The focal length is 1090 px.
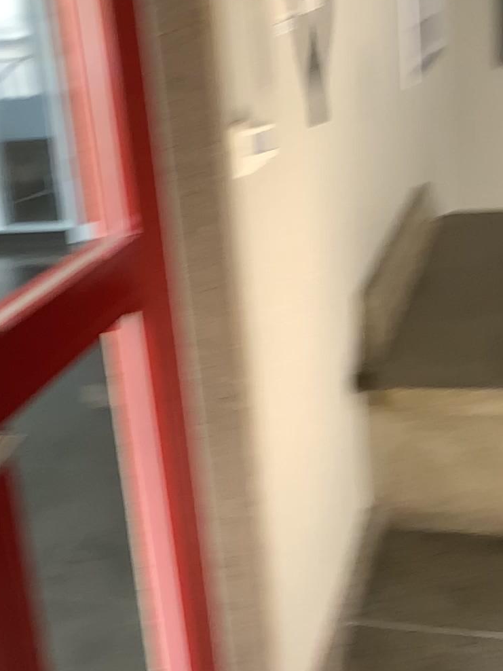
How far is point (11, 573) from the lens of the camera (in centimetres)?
109

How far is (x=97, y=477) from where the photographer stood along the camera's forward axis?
3.25m

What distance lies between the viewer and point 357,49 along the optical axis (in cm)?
288

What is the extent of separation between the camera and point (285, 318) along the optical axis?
2.13m

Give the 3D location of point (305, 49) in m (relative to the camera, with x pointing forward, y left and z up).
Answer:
(2.33, -0.12, 0.61)

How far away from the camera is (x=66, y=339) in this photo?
1.26 meters

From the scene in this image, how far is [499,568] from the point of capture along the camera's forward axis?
2.62 metres

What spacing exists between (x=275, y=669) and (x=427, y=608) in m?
0.72

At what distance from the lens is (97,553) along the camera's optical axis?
279 centimetres

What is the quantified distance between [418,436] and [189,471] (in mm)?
1193

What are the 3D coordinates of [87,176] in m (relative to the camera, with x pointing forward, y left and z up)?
(1.37, 0.21, 0.20)

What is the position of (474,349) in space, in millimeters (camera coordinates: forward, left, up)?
(2723, -549, -35)

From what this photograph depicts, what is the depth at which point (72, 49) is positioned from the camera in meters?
1.33

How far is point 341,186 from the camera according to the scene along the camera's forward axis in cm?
262
